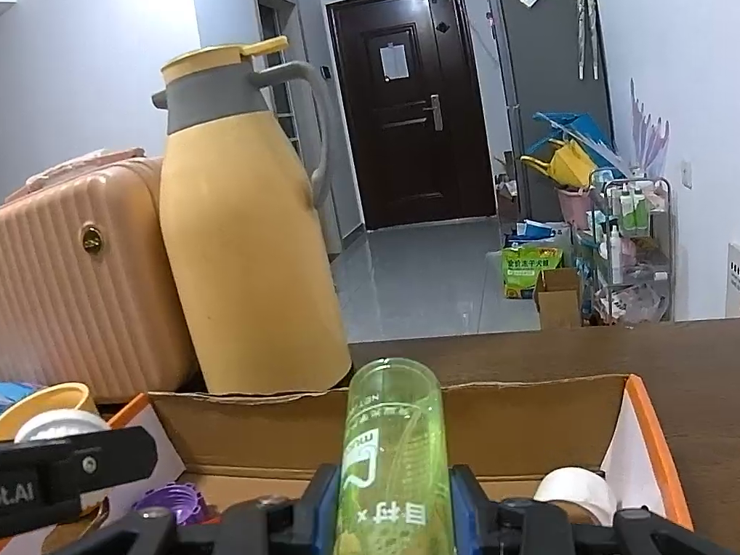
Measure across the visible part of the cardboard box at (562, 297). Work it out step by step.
Real size ≈ 17.9 cm
Endpoints: (534, 299), (580, 297)
Size in the image = √((580 − 534)² + (299 − 297)²) = 46 px
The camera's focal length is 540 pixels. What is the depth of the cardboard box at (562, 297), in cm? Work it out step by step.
Depth = focal length × real size / size in the image = 540 × 17.9 / 46 = 210.1 cm
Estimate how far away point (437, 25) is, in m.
3.943
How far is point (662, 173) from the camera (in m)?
1.775
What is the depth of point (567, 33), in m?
2.385
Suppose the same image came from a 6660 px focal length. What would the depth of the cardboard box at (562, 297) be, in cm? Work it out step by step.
Depth = focal length × real size / size in the image = 6660 × 17.9 / 46 = 2591.6 cm
